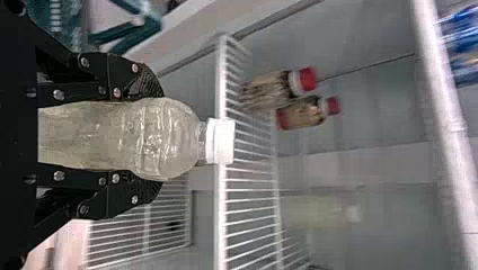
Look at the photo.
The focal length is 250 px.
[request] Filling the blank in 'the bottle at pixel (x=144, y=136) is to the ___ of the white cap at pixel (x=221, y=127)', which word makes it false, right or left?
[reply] right
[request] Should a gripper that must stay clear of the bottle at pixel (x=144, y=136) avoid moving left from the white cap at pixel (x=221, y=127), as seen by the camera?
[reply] yes
